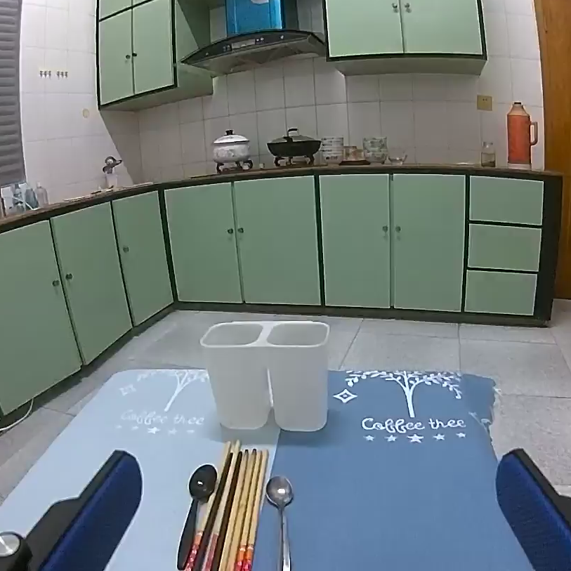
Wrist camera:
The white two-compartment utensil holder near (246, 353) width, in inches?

approx. 5.6 in

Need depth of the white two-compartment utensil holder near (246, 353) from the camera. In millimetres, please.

approx. 491 mm

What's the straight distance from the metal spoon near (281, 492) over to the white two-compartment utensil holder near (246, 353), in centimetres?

approx. 16.3 cm

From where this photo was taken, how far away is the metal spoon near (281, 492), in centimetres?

approx. 42.4 cm

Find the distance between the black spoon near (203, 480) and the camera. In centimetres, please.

approx. 43.6 cm

